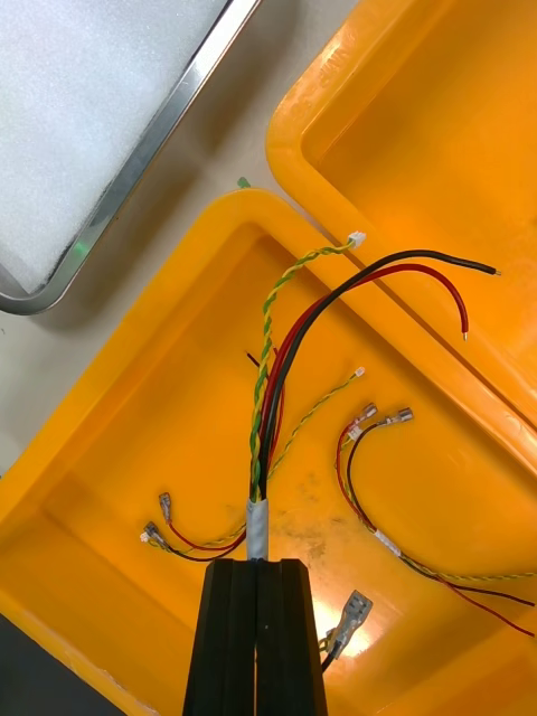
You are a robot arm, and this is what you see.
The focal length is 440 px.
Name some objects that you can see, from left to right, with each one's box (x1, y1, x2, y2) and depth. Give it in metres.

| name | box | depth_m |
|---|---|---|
| orange plastic tray | [0, 190, 537, 716] | 0.295 |
| metal tray | [0, 0, 262, 315] | 0.245 |
| orange plastic tray | [267, 0, 537, 425] | 0.234 |

